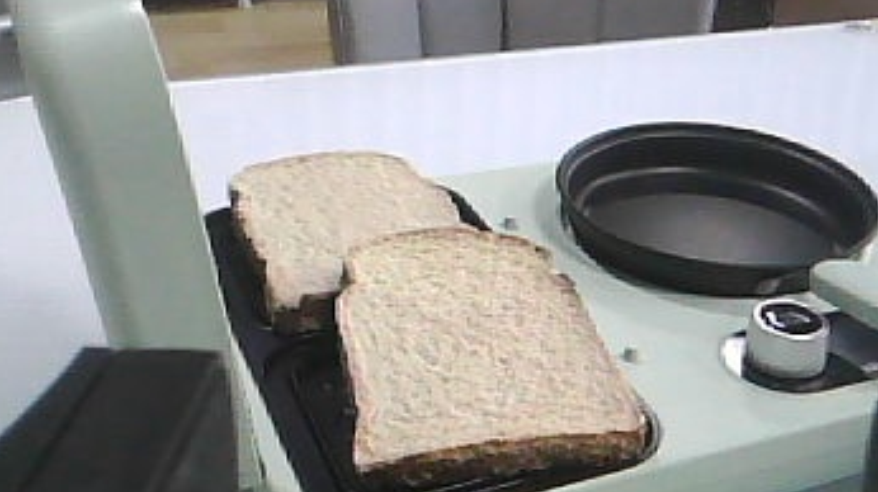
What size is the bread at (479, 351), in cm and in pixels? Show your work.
True size ≈ 10.3 cm
Edges: (346, 365), (601, 339)
Size in the image = √((601 - 346)² + (365 - 339)²) = 256 px
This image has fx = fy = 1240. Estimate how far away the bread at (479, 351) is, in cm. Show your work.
Distance from the camera = focal length × true size / size in the image = 1240 × 10.3 / 256 = 49.9 cm
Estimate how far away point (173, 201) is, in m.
0.332
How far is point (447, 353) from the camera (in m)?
0.486
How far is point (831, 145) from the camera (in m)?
0.897
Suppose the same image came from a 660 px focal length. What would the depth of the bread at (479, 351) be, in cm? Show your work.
Distance from the camera = focal length × true size / size in the image = 660 × 10.3 / 256 = 26.6 cm
